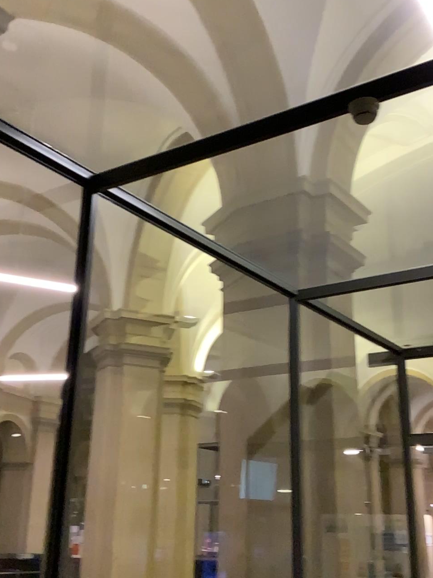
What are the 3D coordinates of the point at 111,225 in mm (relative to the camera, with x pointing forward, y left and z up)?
(3518, 512, 311)

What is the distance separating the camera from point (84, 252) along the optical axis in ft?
10.7

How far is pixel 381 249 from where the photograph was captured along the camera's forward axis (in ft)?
13.7

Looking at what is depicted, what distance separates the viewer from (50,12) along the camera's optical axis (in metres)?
2.34

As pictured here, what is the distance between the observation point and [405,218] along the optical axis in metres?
3.78

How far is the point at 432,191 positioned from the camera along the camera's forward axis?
3.47 metres

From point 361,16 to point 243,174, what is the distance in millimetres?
1175

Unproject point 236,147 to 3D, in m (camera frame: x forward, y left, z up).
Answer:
(2.98, -0.08, 0.59)

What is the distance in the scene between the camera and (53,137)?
314 centimetres

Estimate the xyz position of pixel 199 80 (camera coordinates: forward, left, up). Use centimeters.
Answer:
(267, 6, 78)

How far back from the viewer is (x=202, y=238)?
4063mm

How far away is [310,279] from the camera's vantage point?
4.66 m

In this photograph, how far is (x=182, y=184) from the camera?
364 cm
